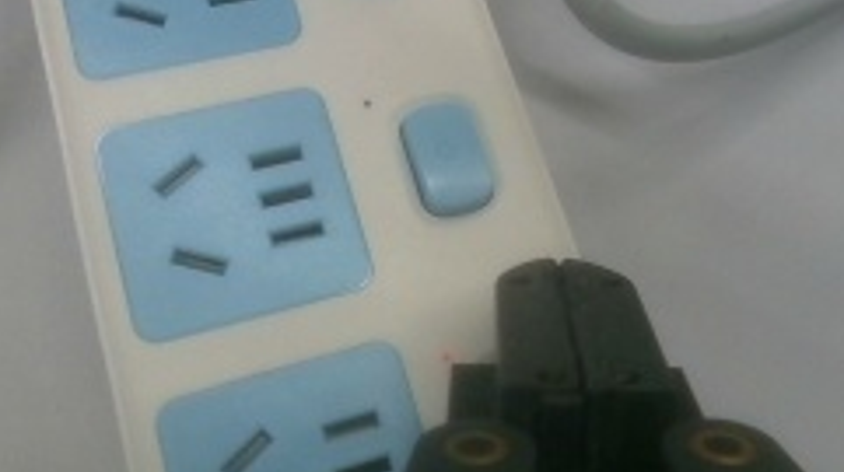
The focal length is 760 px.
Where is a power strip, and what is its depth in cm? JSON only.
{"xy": [313, 183], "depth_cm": 11.3}
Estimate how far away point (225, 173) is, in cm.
11.2
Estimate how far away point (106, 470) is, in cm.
12.5
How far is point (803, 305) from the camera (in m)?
0.152
